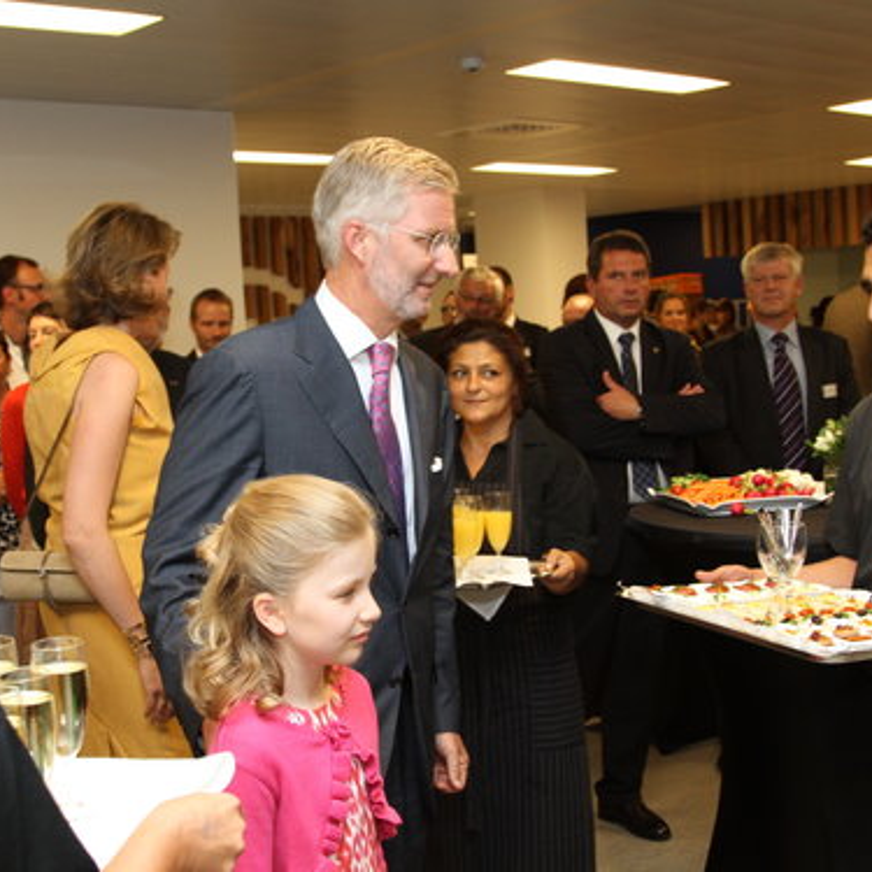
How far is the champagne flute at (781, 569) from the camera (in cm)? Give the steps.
Edges: (782, 506), (780, 618)
Actual span ≈ 23.7 cm
Span in the image = √((782 − 780)² + (618 − 506)²) = 112 px
Focal length ≈ 1250 px
Distance = focal length × actual span ÷ span in the image = 1250 × 23.7 ÷ 112 = 264.5 cm
